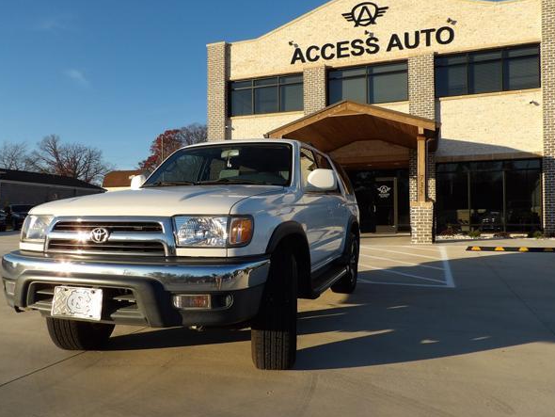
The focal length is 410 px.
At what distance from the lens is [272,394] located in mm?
2700

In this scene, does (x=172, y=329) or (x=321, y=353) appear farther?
(x=172, y=329)

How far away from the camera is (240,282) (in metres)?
2.44

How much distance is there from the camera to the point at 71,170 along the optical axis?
64.9 metres

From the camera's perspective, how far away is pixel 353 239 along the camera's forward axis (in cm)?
565

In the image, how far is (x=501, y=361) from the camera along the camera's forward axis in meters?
3.26

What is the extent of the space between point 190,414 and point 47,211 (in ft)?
5.67

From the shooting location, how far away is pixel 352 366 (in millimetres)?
3156

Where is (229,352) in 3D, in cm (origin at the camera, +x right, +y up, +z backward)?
(-40, -122, -347)

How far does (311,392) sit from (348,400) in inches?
9.8

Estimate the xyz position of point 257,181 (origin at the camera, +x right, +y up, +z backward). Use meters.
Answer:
(-0.18, 0.25, -3.68)

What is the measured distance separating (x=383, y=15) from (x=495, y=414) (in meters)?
16.1

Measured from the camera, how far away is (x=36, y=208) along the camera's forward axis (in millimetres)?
3073

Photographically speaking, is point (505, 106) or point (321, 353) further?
point (505, 106)

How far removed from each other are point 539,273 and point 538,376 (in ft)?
16.2

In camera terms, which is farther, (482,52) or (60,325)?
(482,52)

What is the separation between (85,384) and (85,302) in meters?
0.76

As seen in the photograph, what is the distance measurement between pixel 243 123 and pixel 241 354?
15.3m

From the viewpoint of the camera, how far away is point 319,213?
4.00 metres

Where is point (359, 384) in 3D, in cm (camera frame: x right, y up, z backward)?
(58, -123, -285)

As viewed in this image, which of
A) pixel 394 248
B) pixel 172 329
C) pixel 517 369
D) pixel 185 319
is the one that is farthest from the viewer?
pixel 394 248

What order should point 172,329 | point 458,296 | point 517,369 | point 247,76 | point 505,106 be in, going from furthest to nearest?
point 247,76
point 505,106
point 458,296
point 172,329
point 517,369

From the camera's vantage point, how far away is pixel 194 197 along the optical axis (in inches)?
109
